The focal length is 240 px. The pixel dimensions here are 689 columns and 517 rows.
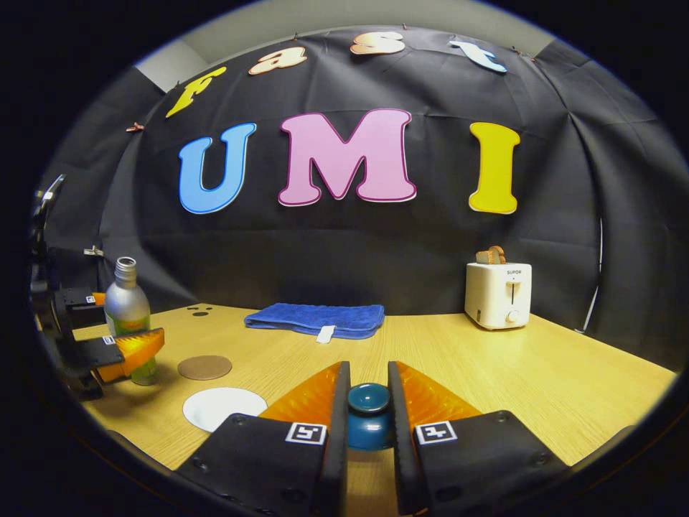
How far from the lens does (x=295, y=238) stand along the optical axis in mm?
640

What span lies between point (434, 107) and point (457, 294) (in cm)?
63.3

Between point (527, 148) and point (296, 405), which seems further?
point (527, 148)

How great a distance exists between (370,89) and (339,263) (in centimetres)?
60.9

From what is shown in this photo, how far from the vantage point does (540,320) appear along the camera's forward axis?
415 mm

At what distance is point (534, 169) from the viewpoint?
0.46 meters

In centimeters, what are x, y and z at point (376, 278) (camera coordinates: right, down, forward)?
(8.9, 6.3, 63.7)

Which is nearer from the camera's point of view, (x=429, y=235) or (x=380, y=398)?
(x=380, y=398)

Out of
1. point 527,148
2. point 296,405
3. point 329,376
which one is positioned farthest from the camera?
point 527,148

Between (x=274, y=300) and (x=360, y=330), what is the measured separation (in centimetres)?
33.7

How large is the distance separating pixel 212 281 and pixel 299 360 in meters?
0.54

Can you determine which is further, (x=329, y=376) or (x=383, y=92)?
(x=383, y=92)

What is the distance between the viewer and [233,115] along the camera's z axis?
1.850 feet

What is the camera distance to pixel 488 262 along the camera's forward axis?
48.4cm

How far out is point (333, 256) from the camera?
639mm

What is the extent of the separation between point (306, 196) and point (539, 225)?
683 mm

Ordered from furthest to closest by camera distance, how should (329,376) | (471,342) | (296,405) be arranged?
(471,342)
(329,376)
(296,405)

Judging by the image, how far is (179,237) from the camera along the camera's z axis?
26.65 inches

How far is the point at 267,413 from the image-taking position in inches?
2.95

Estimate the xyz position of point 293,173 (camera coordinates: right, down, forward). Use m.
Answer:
(-0.144, -0.265, 0.587)

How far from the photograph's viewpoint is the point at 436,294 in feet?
2.04

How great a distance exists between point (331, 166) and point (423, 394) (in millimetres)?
602

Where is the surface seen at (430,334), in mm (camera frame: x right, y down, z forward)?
(191, 196, 466)
